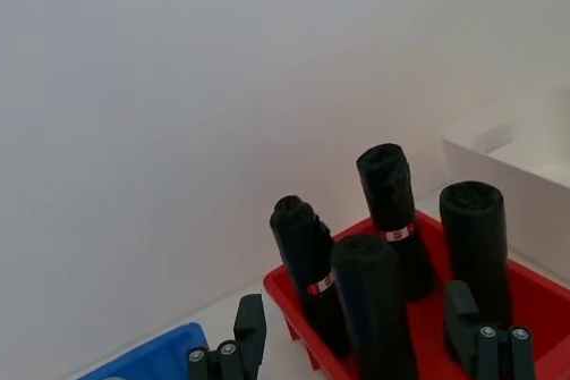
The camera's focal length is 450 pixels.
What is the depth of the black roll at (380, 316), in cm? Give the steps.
True span ≈ 3.9 cm
Endpoints: (347, 323), (406, 311)
Apparent span = √((406 - 347)² + (323 - 311)²) = 60 px
Distance = focal length × true span / apparent span = 450 × 3.9 / 60 = 29.2 cm
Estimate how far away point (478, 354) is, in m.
0.152
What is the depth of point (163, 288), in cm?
49.2
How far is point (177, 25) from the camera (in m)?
0.431
